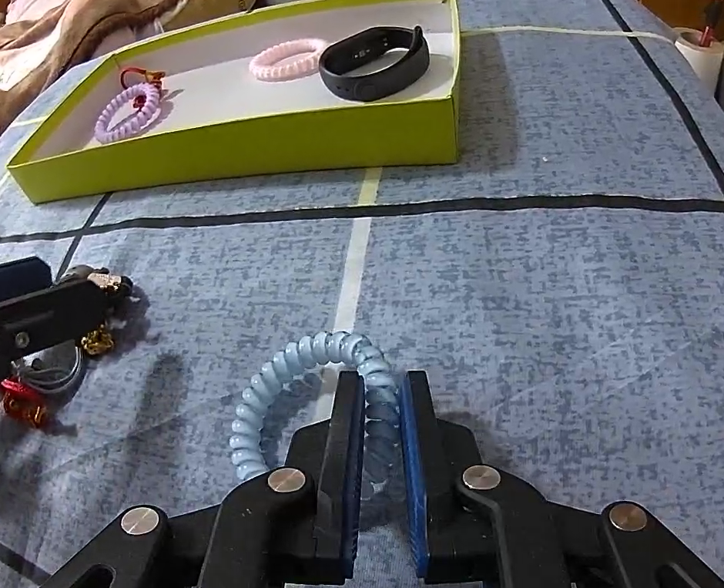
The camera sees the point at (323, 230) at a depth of 18cm.
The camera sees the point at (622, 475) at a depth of 11cm.
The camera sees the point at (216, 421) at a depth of 14cm.
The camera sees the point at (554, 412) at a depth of 12cm.
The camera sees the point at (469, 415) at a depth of 13cm.
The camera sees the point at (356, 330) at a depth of 15cm.
